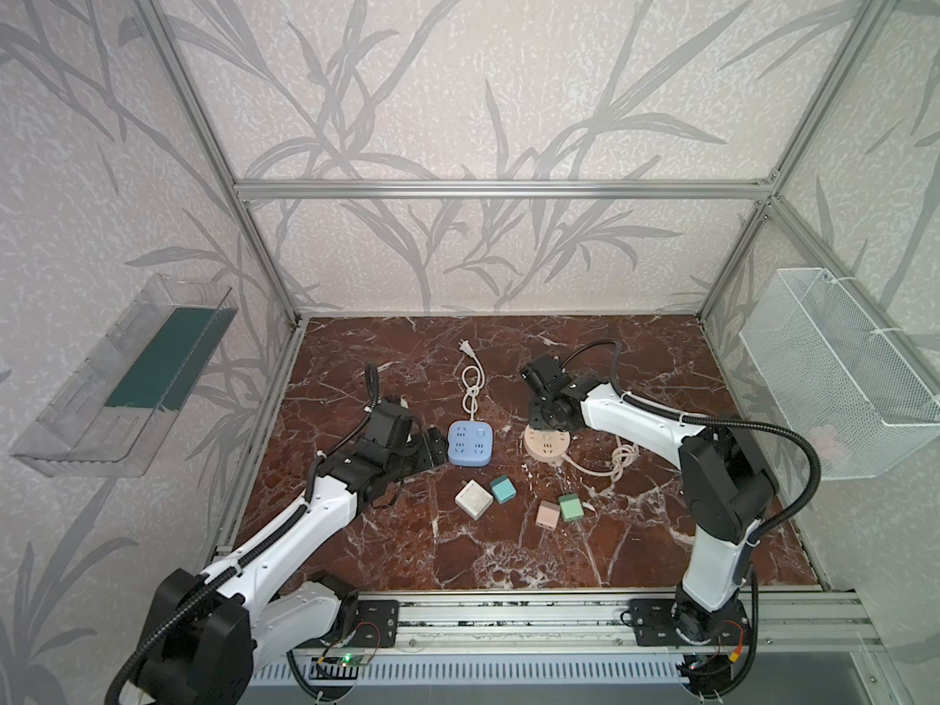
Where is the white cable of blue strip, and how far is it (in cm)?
(472, 378), 110.2 cm
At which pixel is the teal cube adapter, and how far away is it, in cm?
(504, 490), 89.3 cm
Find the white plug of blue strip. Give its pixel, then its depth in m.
(465, 346), 1.144 m
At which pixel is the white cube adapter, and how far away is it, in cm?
(474, 500), 86.7 cm
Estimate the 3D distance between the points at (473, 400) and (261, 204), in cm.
67.8
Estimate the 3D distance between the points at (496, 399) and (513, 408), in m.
0.047
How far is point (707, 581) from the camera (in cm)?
60.9
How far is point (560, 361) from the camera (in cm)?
87.0
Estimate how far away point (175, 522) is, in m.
0.812
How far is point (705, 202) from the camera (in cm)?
102.4
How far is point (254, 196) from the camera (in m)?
0.977
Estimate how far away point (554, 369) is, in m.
0.758
